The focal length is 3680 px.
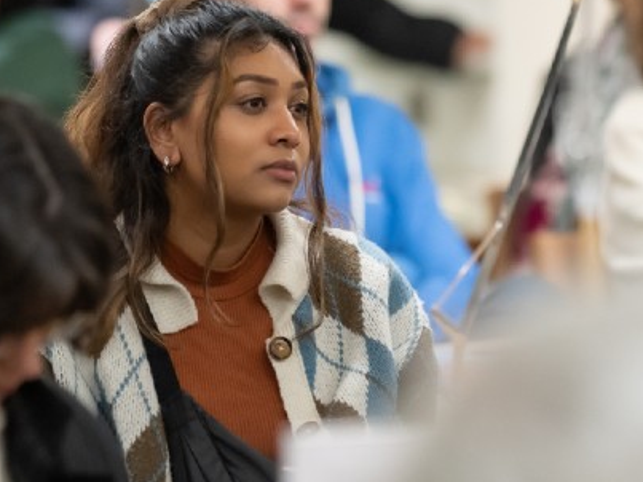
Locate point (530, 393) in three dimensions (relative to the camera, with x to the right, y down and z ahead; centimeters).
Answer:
(8, 6, 148)

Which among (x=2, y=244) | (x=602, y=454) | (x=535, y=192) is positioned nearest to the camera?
(x=602, y=454)

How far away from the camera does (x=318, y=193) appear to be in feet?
13.6

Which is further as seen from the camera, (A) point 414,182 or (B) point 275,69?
(A) point 414,182

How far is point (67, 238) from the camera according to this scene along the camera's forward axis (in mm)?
2597

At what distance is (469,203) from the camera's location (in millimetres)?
11511

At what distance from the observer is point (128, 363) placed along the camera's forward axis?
3723 mm

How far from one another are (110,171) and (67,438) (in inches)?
46.0

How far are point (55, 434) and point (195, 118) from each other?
3.62 feet

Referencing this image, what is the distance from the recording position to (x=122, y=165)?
4.05 metres

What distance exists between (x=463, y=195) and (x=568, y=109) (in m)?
3.82

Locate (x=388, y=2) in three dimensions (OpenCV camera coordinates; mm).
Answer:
(190, -677, 10457)

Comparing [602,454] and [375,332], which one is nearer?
[602,454]

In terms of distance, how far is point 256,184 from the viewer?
392 centimetres

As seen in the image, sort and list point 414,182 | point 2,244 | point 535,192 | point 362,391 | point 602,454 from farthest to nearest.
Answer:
point 535,192 > point 414,182 > point 362,391 > point 2,244 > point 602,454

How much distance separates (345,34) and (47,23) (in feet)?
4.33

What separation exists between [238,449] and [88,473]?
0.78m

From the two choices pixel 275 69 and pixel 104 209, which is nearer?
pixel 104 209

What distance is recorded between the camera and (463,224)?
11063 mm

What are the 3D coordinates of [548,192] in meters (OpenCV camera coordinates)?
(0.50, -0.11, 8.08)

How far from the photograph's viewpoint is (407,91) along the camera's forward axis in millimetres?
11680

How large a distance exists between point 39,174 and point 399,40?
25.6ft

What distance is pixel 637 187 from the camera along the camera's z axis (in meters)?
6.66
